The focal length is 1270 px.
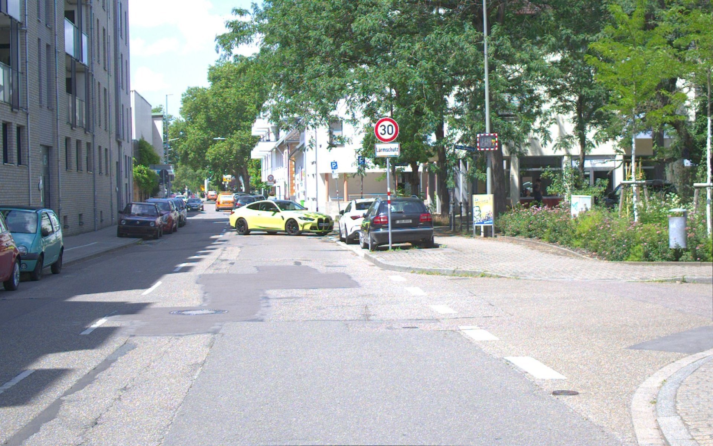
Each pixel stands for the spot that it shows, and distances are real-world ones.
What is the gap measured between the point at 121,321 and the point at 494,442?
8.91m

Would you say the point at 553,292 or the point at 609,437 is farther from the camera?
the point at 553,292

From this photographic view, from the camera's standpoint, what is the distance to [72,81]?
46.8m

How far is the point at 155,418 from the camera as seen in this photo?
8851 mm

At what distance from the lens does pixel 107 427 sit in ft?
28.2

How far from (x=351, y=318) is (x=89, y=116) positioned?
36.6m

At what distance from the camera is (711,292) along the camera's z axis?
1898 cm

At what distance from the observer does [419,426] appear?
27.3ft

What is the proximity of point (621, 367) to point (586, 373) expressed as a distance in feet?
2.11

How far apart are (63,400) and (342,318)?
21.4 feet

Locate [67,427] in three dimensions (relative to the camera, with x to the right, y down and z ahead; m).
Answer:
(-1.93, 1.40, 8.55)

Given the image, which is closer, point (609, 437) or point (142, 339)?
point (609, 437)

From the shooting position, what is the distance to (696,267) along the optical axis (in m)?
23.3

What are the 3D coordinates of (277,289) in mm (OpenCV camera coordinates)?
(-1246, 1155, 20757)

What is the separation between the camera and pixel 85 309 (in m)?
18.1

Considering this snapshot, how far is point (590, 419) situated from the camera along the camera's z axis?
8635mm

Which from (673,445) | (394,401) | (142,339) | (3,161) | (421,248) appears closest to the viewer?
(673,445)

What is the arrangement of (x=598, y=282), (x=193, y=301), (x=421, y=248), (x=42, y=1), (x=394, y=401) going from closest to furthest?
(x=394, y=401) < (x=193, y=301) < (x=598, y=282) < (x=421, y=248) < (x=42, y=1)

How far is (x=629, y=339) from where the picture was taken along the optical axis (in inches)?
522

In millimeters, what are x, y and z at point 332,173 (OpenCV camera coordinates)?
(-1348, -2778, 78474)

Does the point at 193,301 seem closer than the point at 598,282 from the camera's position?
Yes

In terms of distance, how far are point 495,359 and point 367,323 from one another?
12.4 feet

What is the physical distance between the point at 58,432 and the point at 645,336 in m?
7.34
